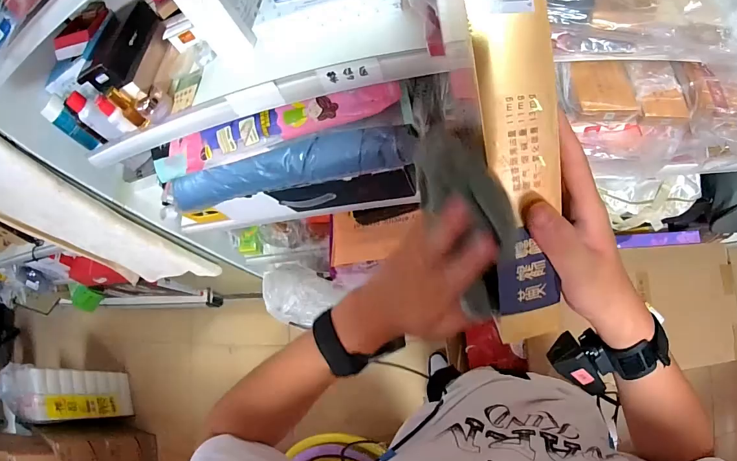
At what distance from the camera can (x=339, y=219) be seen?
0.98 m

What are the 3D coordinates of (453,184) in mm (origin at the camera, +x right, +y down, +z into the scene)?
(42, -23, 196)

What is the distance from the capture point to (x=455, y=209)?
215 millimetres

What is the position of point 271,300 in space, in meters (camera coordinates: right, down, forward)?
(-0.286, 0.199, 1.129)

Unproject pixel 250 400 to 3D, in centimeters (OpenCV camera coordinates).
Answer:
(-11.6, 15.7, 34.2)

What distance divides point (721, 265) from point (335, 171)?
1.14m

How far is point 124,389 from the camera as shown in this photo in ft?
5.80

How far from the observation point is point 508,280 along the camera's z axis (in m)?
0.24

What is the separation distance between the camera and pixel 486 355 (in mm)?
1073

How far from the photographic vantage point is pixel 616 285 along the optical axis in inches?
9.16

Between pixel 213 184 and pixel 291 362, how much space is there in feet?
1.46

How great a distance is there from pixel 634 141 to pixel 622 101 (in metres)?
0.17

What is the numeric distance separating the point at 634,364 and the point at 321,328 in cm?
27.3

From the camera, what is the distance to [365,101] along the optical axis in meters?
0.59

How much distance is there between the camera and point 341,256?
973 mm

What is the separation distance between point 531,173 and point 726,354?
3.530ft

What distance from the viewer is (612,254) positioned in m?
0.23

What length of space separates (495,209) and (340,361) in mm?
214
